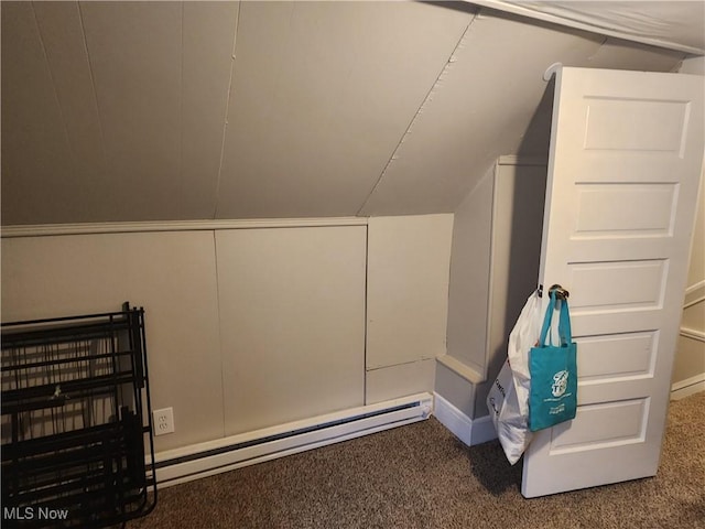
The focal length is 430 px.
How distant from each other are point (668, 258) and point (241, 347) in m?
1.81

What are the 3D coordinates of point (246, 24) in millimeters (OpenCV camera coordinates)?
(-285, -642, 1143)

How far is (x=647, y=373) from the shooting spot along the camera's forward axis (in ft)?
5.79

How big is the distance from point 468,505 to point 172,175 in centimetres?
172

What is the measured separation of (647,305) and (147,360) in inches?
80.4

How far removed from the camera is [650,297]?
5.57ft

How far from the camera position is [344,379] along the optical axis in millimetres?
2184

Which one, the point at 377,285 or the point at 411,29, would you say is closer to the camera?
the point at 411,29

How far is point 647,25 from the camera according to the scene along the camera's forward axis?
1.40m

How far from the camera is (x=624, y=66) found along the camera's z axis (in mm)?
1670

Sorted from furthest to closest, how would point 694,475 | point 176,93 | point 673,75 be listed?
point 694,475 > point 673,75 > point 176,93

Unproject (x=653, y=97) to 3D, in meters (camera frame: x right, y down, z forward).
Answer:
(1.09, -0.60, 1.54)

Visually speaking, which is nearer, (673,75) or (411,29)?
(411,29)

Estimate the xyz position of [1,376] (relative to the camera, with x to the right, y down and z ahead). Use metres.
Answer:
(-1.27, 0.41, 1.54)

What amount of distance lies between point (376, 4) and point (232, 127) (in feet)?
1.89

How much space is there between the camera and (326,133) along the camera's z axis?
5.06ft

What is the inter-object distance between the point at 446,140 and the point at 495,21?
1.60 ft

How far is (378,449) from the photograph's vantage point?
6.85 ft

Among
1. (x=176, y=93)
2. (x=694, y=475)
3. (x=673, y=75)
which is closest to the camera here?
(x=176, y=93)

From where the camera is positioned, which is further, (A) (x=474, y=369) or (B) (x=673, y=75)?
(A) (x=474, y=369)

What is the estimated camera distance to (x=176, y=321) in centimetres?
181

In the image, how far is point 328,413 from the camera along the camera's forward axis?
7.08 feet

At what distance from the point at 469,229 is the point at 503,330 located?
0.53 meters
